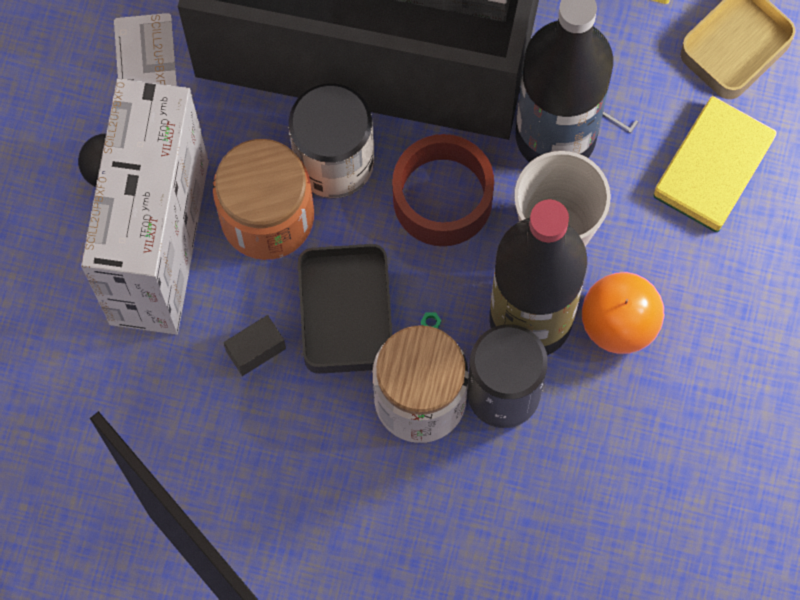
Prompt: Work out how far the box seen at 146,206 is from the camera's viewpoint.
Response: That's 6.4 ft.

Prompt: Work out how far the tray seen at 737,44 is from the camera's viewpoint.
Response: That's 7.2 ft.

Prompt: Work out how far the jar seen at 263,199 is from the camera's viewpoint.
Response: That's 6.7 ft.

Prompt: Work out how far the point at 174,348 is from the camera's viewpoint.
Response: That's 6.9 ft.

Prompt: Work out how far the point at 596,387 is from the camera's viewpoint.
Response: That's 6.9 ft.

Prompt: Work out how far the point at 362,135 is from the camera's viewpoint.
Response: That's 6.7 ft.

